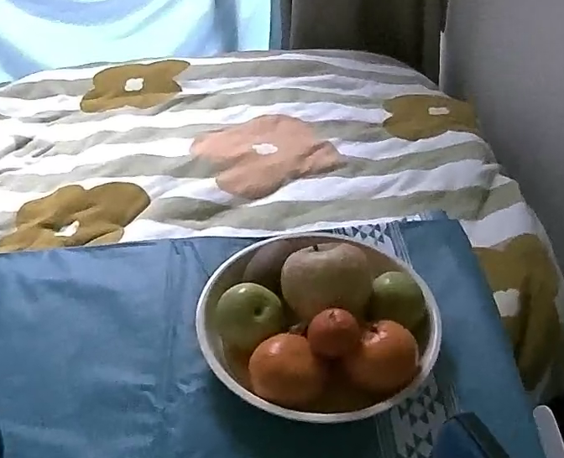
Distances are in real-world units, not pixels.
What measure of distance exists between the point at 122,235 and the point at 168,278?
36.3cm

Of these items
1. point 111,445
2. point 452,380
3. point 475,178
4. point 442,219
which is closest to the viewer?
point 111,445

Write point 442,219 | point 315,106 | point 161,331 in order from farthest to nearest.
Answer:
point 315,106 > point 442,219 > point 161,331

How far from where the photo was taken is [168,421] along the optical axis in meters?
0.37

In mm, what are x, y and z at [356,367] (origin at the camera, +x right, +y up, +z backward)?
(55, -98, -358)

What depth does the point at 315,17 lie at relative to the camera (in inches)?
58.92

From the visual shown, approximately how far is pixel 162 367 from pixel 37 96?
1117 millimetres

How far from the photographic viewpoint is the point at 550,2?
0.94m

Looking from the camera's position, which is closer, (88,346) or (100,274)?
(88,346)

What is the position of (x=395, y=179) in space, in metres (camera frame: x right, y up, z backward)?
(0.212, 0.092, -0.941)

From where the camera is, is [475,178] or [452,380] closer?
[452,380]

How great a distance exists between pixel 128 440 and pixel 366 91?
3.469ft

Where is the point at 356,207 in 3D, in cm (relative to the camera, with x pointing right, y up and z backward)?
(12.9, 3.8, -88.7)

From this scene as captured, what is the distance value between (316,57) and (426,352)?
1.12 m

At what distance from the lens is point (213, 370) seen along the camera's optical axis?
14.45 inches

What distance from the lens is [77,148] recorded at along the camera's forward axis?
1.05 m

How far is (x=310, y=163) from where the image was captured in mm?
989

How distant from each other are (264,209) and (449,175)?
350 mm

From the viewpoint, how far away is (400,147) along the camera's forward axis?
3.377ft

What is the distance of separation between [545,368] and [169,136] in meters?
0.84

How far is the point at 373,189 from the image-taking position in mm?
925

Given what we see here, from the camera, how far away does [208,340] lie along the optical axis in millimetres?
391

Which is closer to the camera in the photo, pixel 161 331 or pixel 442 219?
pixel 161 331
